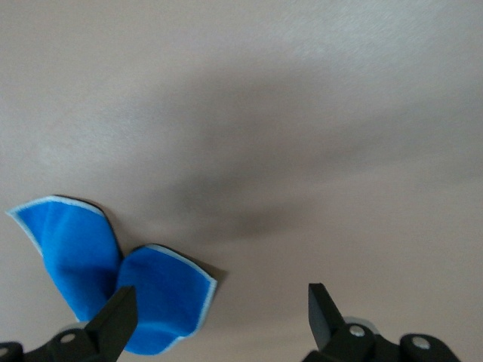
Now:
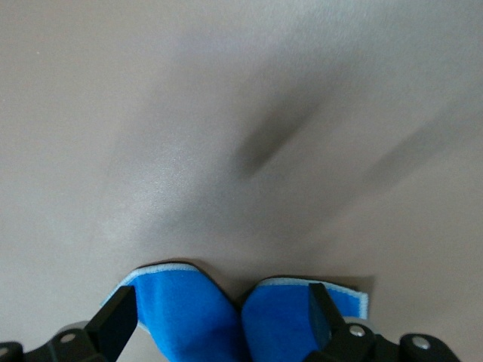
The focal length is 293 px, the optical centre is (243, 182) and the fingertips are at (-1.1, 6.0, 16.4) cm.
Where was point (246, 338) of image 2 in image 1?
[118, 280]
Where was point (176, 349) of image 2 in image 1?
[60, 266]
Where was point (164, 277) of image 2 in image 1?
[75, 211]
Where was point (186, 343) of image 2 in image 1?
[70, 265]
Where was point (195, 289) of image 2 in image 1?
[96, 229]
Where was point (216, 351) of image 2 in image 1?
[91, 280]
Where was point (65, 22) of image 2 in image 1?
out of view
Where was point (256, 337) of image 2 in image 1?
[125, 281]
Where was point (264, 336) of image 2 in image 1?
[131, 283]
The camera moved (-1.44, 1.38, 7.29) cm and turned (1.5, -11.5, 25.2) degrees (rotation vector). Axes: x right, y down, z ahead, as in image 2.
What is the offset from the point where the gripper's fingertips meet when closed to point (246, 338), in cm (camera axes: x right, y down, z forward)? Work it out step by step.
Same point in image 1: (118, 280)
Lens distortion: small
Corrected for the turn = (118, 280) rotated by (-1.5, 11.5, -25.2) degrees = (232, 314)
Parallax in y = 314 − 338 = -24 px
Pixels from centre = 314 − 182 = 132 px
Depth = (focal length × move down − pixels from centre × move ahead) ÷ parallax = (293 × 1.38 − 132 × 7.29) ÷ (-24) = (404.34 − 962.28) ÷ (-24) = -557.94 ÷ (-24) = 23.2 cm
Right of the camera ≈ 0.2 cm
Down from the camera ≈ 12.5 cm
Offset = (right, down, depth) − fingertips = (0.2, 12.5, 23.2) − (-1.1, 6.0, 16.4) = (1.3, 6.5, 6.8) cm
If I closed now, would that point be between the fingertips? no
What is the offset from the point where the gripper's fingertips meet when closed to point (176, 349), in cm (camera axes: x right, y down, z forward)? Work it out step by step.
Same point in image 1: (60, 266)
Lens distortion: small
Corrected for the turn = (60, 266) rotated by (-1.5, 11.5, -25.2) degrees = (179, 320)
Parallax in y = 320 − 349 = -29 px
Pixels from centre = 320 − 182 = 138 px
Depth = (focal length × move down − pixels from centre × move ahead) ÷ parallax = (293 × 1.38 − 138 × 7.29) ÷ (-29) = (404.34 − 1006.02) ÷ (-29) = -601.68 ÷ (-29) = 20.7 cm
Right of the camera ≈ -4.8 cm
Down from the camera ≈ 12.0 cm
Offset = (right, down, depth) − fingertips = (-4.8, 12.0, 20.7) − (-1.1, 6.0, 16.4) = (-3.7, 6.0, 4.3) cm
If I closed now, would that point be between the fingertips? no
